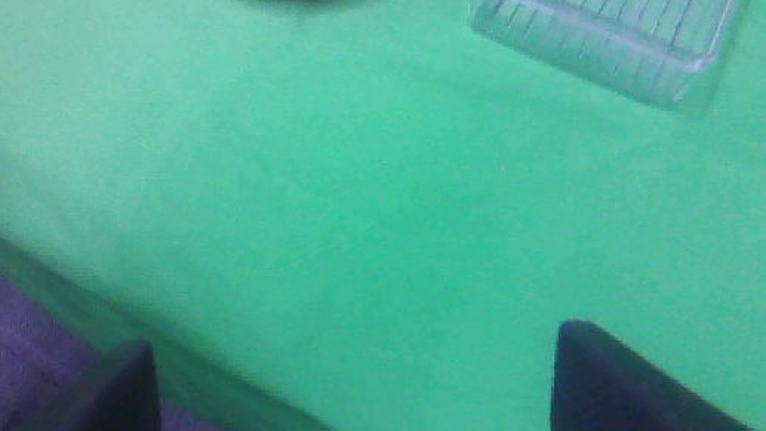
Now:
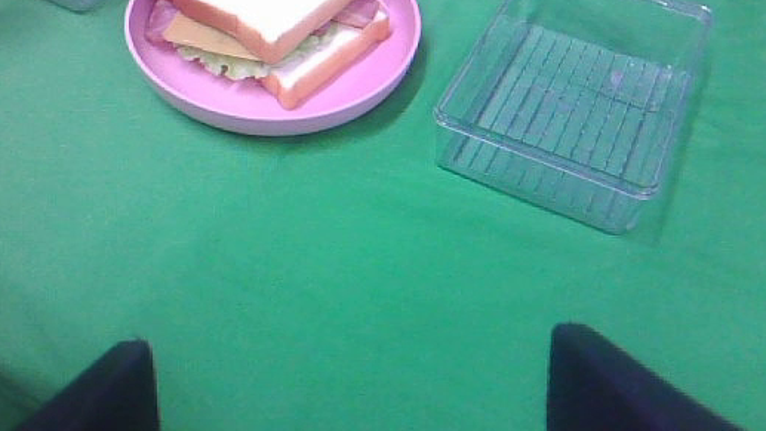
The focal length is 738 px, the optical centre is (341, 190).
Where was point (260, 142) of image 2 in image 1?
[275, 0]
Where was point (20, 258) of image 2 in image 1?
[27, 129]
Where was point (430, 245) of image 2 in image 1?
[458, 118]
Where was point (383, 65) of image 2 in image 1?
out of view
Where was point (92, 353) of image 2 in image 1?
[108, 230]
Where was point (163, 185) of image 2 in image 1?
[173, 50]
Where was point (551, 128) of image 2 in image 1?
out of view
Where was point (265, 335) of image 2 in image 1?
[283, 214]
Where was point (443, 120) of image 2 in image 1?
out of view
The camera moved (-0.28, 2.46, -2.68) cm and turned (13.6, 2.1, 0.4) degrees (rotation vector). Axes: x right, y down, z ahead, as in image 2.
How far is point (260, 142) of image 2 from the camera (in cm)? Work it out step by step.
Same point in image 1: (275, 0)
Lens distortion: small
With the camera's turn undone = (275, 0) rotated by (-13.6, -2.1, -0.4) degrees = (249, 179)
Shift in y = 179 - 142 = 37 px
Pixels from centre = 179 - 190 = -11 px
Depth = (focal length × move down - pixels from centre × move ahead) / shift = (738 × 2.46 - (-11) × (-2.68)) / 37 = (1815.48 - 29.48) / 37 = 1786 / 37 = 48.3 cm
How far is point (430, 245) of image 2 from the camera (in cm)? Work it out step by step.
Same point in image 1: (458, 118)
Lens distortion: small
With the camera's turn undone = (458, 118) rotated by (-13.6, -2.1, -0.4) degrees = (431, 293)
Shift in y = 293 - 245 = 48 px
Pixels from centre = 293 - 190 = 103 px
Depth = (focal length × move down - pixels from centre × move ahead) / shift = (738 × 2.46 - 103 × (-2.68)) / 48 = (1815.48 - (-276.04)) / 48 = 2091.52 / 48 = 43.6 cm
